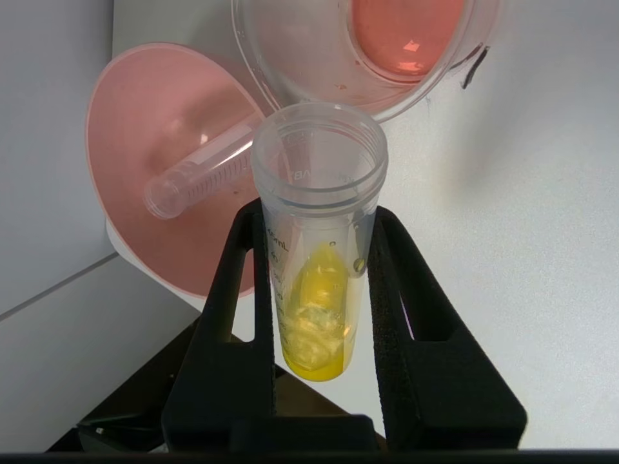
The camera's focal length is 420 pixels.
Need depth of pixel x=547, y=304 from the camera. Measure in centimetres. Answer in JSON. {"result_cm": 24.7}
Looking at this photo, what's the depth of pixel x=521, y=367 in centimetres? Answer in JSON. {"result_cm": 27.0}
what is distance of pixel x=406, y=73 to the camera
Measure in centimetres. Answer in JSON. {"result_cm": 22.5}
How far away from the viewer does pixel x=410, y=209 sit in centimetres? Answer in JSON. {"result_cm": 26.1}
